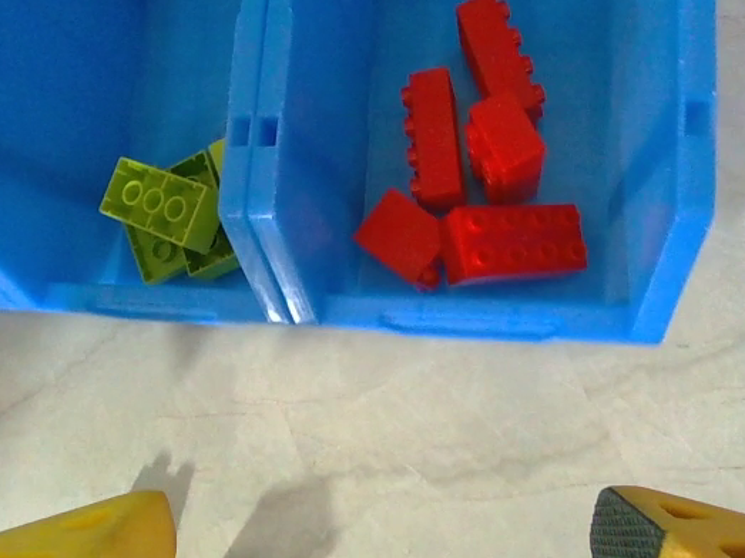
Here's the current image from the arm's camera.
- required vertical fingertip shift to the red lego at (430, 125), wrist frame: up by 1.3 inches
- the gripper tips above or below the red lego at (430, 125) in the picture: below
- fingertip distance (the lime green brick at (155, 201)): 9.8 inches
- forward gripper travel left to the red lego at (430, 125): 8.5 inches
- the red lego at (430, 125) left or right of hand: right
